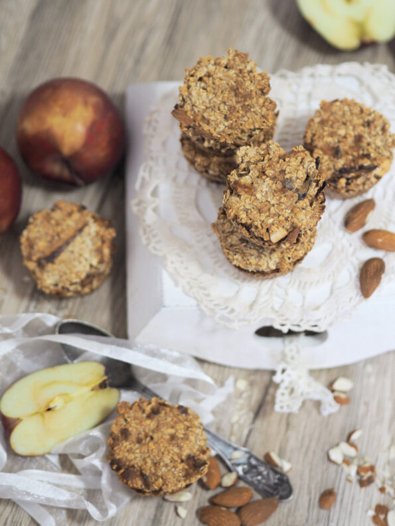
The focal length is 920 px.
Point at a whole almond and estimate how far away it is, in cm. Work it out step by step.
Position in the image: (232, 497)
Edges: (210, 501), (251, 493)
Size in the image = √((251 − 210)² + (501 − 493)²) = 42 px
Actual size ≈ 2.6 cm
Depth = focal length × actual size ÷ size in the image = 920 × 2.6 ÷ 42 = 57.0 cm
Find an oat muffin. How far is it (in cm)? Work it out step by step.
Position in the image: (259, 255)
Edges: (218, 240), (301, 260)
Size in the image = √((301 − 218)² + (260 − 240)²) = 85 px
Actual size ≈ 4.7 cm
Depth = focal length × actual size ÷ size in the image = 920 × 4.7 ÷ 85 = 50.9 cm
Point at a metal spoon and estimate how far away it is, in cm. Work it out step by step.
Position in the image: (219, 444)
Edges: (58, 323), (291, 496)
Size in the image = √((291 − 58)² + (496 − 323)²) = 290 px
Actual size ≈ 18.0 cm
Depth = focal length × actual size ÷ size in the image = 920 × 18.0 ÷ 290 = 57.1 cm
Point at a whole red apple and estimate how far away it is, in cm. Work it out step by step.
Position in the image: (70, 131)
Edges: (26, 99), (115, 164)
Size in the image = √((115 − 26)² + (164 − 99)²) = 110 px
Actual size ≈ 7.0 cm
Depth = focal length × actual size ÷ size in the image = 920 × 7.0 ÷ 110 = 58.5 cm
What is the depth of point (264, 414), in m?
0.588
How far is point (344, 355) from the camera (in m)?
0.595
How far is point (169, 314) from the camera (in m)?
0.550
